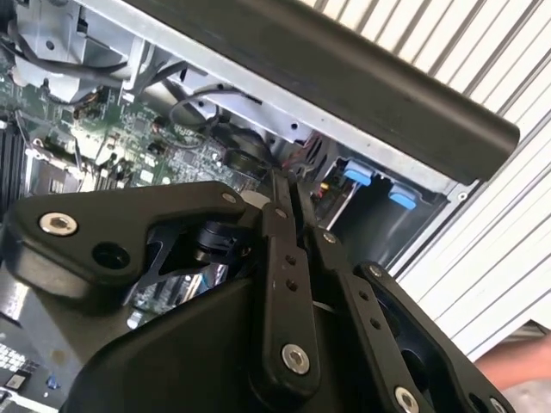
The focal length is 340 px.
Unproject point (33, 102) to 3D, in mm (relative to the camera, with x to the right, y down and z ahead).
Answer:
(-258, -109, 360)

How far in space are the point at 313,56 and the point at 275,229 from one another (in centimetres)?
9.8

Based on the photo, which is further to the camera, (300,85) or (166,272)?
(300,85)

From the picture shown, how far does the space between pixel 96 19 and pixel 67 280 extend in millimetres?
241

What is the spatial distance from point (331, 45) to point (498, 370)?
2.193 feet

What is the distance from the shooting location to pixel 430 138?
0.176m

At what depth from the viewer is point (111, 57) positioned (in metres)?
0.272

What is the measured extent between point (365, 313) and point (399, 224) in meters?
0.173

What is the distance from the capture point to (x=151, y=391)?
56 millimetres

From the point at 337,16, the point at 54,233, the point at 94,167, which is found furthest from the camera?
the point at 94,167

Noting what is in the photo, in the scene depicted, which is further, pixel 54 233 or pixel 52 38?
pixel 52 38

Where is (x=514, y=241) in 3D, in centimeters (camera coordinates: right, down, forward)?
(26.8, 4.1, 37.7)

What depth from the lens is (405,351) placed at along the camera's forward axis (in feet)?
0.333

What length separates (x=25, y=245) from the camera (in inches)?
2.46

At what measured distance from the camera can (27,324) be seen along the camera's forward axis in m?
0.067

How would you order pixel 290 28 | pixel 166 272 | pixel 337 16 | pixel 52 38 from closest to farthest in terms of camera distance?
pixel 166 272
pixel 290 28
pixel 52 38
pixel 337 16

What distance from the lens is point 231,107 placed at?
256mm

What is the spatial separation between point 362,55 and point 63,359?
167 mm

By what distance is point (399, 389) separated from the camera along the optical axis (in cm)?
6.8

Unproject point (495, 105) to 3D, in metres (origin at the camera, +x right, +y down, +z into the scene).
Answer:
(0.204, -0.092, 0.312)

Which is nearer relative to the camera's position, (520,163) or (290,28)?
(290,28)

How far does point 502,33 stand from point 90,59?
33.2 centimetres

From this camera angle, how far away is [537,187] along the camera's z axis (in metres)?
0.344
